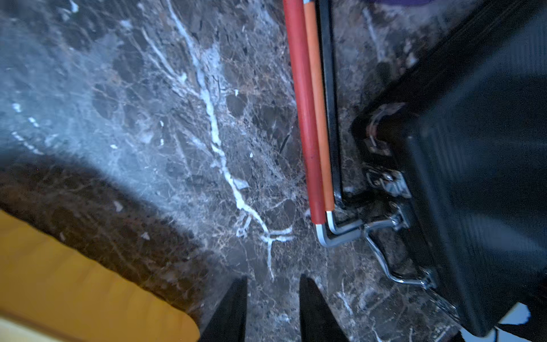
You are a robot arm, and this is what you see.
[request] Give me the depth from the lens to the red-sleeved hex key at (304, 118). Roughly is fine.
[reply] Around 16cm.
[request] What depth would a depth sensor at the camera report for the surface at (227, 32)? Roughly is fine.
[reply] Around 14cm.
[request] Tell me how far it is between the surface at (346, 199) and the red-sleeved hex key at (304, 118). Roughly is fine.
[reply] Around 9cm.
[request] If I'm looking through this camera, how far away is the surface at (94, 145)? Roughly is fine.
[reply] Around 13cm.
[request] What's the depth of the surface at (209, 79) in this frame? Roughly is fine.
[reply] Around 14cm.
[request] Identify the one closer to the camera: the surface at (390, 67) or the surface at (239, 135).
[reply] The surface at (239, 135).
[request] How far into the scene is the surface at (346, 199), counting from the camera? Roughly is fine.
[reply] Around 20cm.
